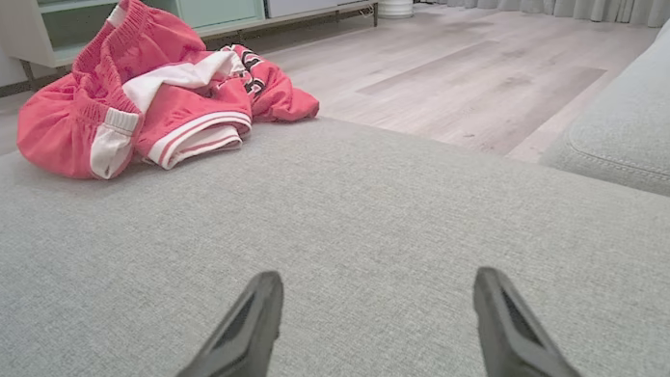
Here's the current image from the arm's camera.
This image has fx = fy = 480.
<question>In terms of depth, which comes first from the camera: the spot at pixel <249, 352> or the spot at pixel <462, 84>?</question>
<answer>spot at pixel <249, 352></answer>
<question>I'd like to know the distance between the spot at pixel <92, 336> and the spot at pixel <462, 84>. In millimeters, please. Just the number.</question>
<answer>1922</answer>
<question>what is distance of the spot at pixel <610, 169> to the camera
In millimeters, please. Just the number.</question>
<answer>496</answer>
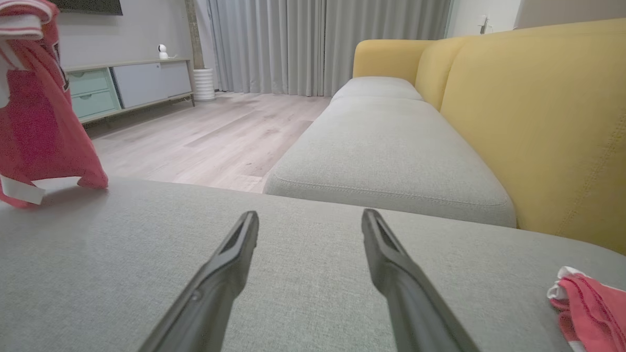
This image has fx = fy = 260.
<question>In terms of depth, which comes first from the camera: the spot at pixel <544, 275> or the spot at pixel <519, 199>?</question>
<answer>spot at pixel <544, 275></answer>
<question>I'd like to know the distance between the spot at pixel <533, 282> and the spot at pixel <91, 342>. In millimeters, please. Just the number.</question>
<answer>443</answer>
<question>what is distance of the spot at pixel <175, 114> to the camera
In millimeters, please. Just the number.</question>
<answer>2670</answer>
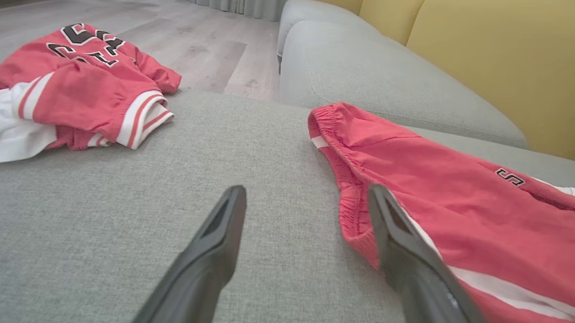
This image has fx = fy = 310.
<question>In terms of depth, which comes first from the camera: the spot at pixel <490, 123> or the spot at pixel <198, 265>?</question>
<answer>spot at pixel <198, 265></answer>
<question>I'd like to know the distance between the spot at pixel <198, 265> and the spot at pixel <500, 146>. In millimeters, please. Just the number.</question>
<answer>541</answer>
<question>what is distance of the spot at pixel <7, 18> to the camera
In millimeters, please. Just the number.</question>
<answer>1790</answer>
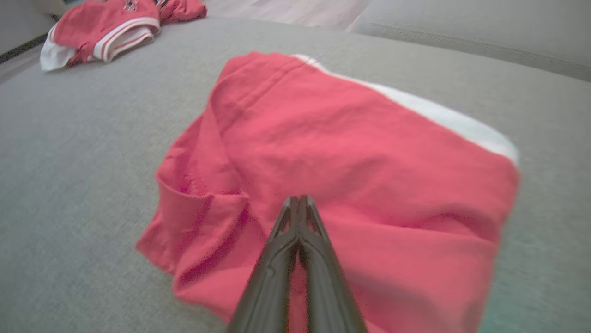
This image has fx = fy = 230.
<question>In terms of depth, which comes first from the camera: the spot at pixel <93, 223> or the spot at pixel <250, 113>?</question>
<answer>spot at pixel <250, 113></answer>
<question>I'd like to know the distance between the spot at pixel <340, 216> and the spot at pixel <250, 113>. In millimeters, please. Just the number.</question>
<answer>71</answer>
<question>what is distance of the spot at pixel <340, 216> to the camera
In millimeters, please. Just the number.</question>
<answer>102</answer>
